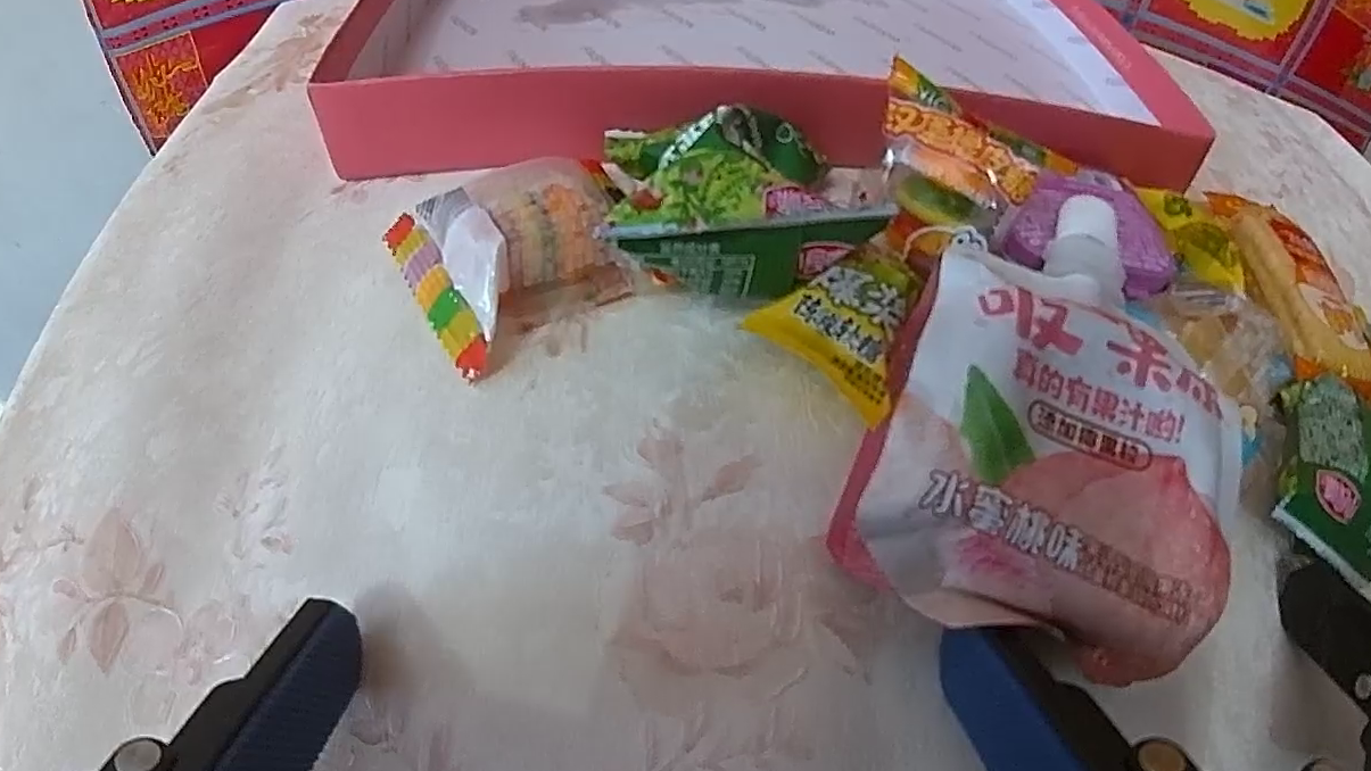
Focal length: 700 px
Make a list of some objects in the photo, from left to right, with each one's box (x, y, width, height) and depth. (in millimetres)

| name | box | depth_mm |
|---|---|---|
| green snack packet | [603, 105, 223, 81] | 143 |
| green snack packet | [604, 205, 288, 94] | 130 |
| green snack packet | [608, 127, 220, 105] | 125 |
| yellow snack packet | [742, 240, 180, 186] | 129 |
| pink jelly pouch | [828, 247, 412, 436] | 94 |
| yellow snack packet | [884, 57, 193, 159] | 140 |
| purple snack packet | [996, 168, 179, 131] | 143 |
| yellow snack packet | [1133, 188, 114, 108] | 156 |

